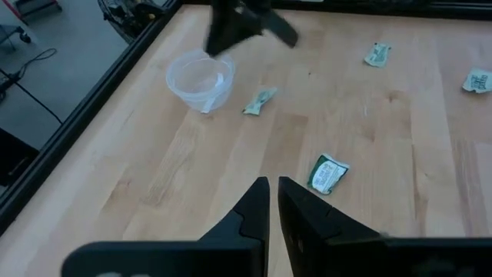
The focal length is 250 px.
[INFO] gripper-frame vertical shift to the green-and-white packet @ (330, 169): 8.7 cm down
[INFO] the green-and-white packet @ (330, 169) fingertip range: 22.9 cm
